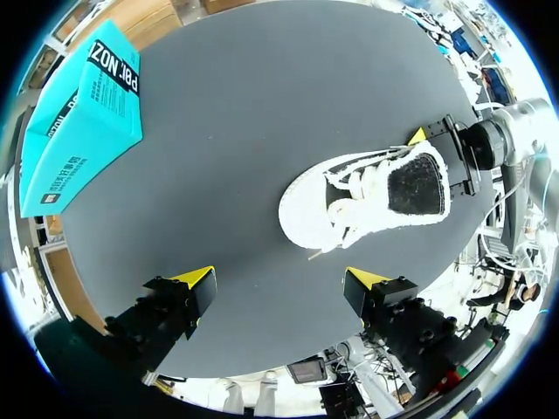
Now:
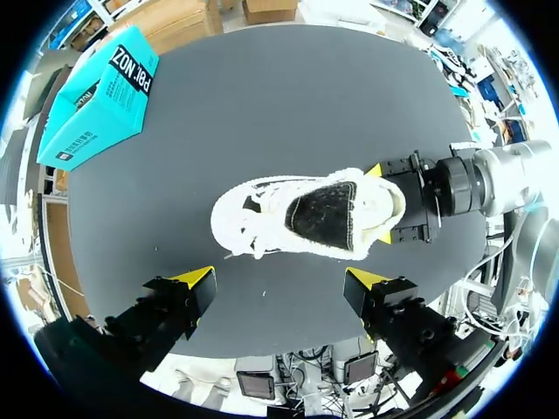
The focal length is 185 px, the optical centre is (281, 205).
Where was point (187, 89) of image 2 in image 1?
[189, 78]
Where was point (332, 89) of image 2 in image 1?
[352, 61]
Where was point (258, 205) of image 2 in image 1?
[348, 192]
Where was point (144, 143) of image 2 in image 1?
[150, 152]
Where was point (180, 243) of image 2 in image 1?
[237, 258]
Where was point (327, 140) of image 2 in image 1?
[365, 113]
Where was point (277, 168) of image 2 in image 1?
[329, 148]
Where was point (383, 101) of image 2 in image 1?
[396, 69]
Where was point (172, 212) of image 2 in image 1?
[217, 224]
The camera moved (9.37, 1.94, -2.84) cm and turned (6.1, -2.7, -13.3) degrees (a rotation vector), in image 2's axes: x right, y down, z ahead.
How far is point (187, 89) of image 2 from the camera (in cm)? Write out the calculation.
In image 1: (189, 78)
Lens distortion: too large to triangulate
Estimated depth ≈ 26.8 cm
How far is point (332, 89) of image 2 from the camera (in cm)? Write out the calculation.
In image 1: (352, 61)
Lens distortion: too large to triangulate
Estimated depth ≈ 27.4 cm
